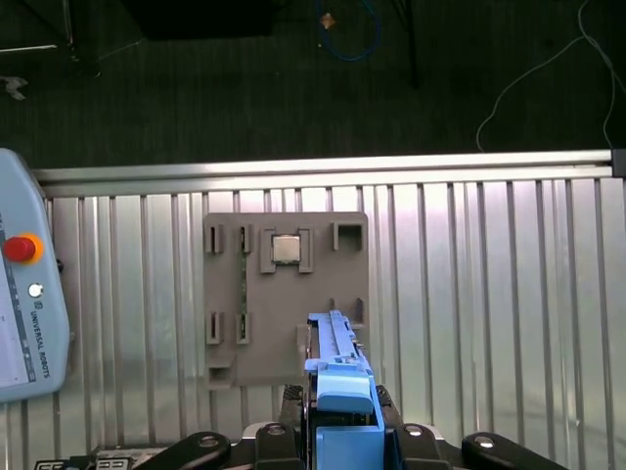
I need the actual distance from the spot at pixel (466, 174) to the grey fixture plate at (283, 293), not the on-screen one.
28.3cm
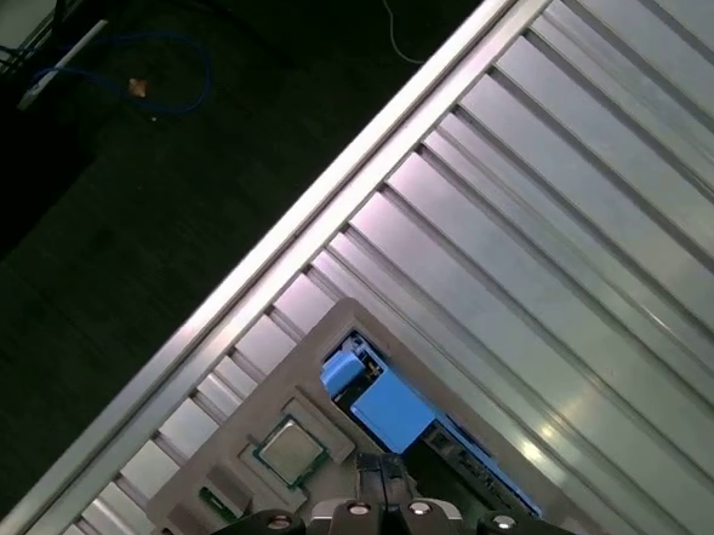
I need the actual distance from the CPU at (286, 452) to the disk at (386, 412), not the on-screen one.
15.9cm
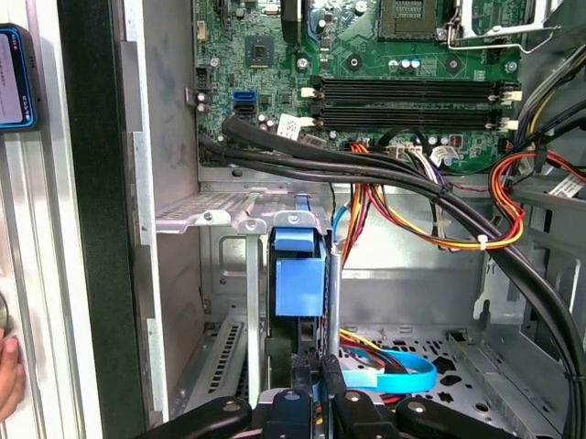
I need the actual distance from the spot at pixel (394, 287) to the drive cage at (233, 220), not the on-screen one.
21.6cm
